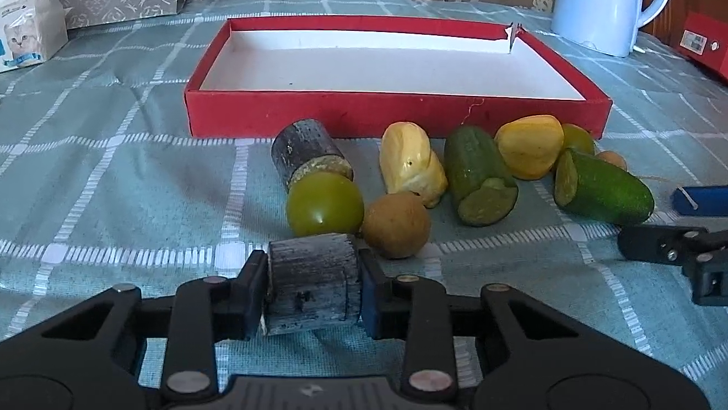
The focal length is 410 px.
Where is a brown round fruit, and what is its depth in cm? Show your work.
Pixel: (395, 224)
Edges: (391, 194), (400, 259)
Apparent size = √((400 - 391)² + (259 - 194)²) = 66 px
Physical size ≈ 2.8 cm
Distance from the camera = focal length × physical size / apparent size = 410 × 2.8 / 66 = 17.4 cm
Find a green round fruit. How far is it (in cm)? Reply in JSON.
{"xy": [325, 203], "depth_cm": 17.0}
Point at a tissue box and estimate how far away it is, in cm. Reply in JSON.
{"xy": [6, 37], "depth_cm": 37.7}
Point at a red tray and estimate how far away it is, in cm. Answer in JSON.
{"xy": [370, 111], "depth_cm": 25.1}
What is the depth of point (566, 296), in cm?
15.4
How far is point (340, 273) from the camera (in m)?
0.125
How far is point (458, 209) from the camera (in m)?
0.189
